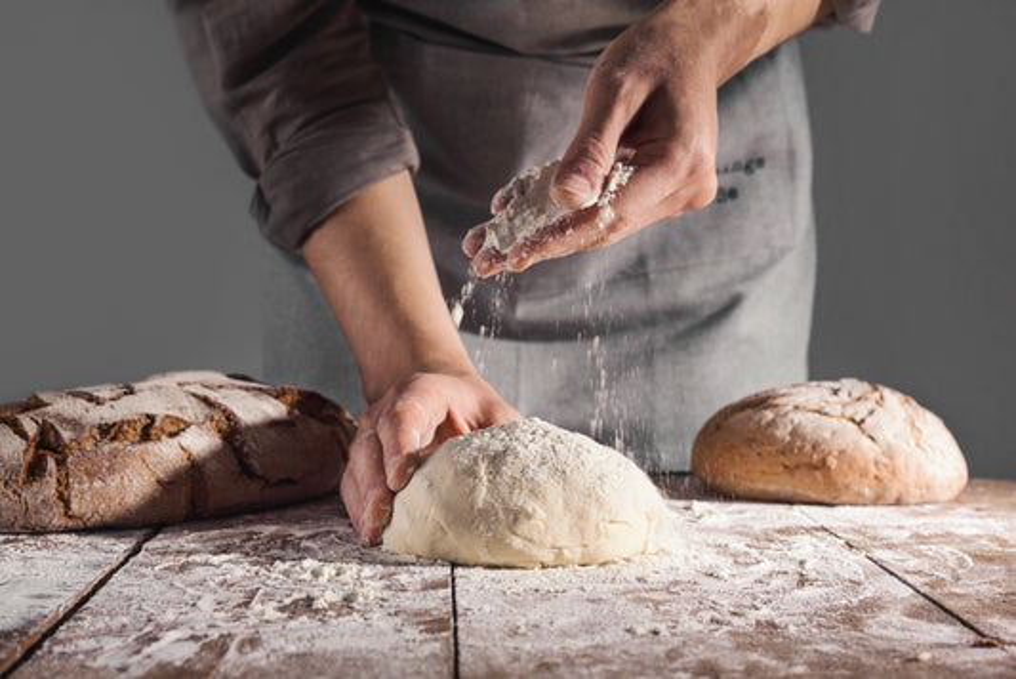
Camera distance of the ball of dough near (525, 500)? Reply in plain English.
It's 39 in away.
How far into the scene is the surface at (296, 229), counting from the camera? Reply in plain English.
The depth is 49 in.
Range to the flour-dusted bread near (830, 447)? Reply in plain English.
That's 47 in.
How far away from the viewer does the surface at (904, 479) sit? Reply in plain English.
It's about 47 in away.
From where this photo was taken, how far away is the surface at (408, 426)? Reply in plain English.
About 41 in.
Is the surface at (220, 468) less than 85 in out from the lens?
Yes.
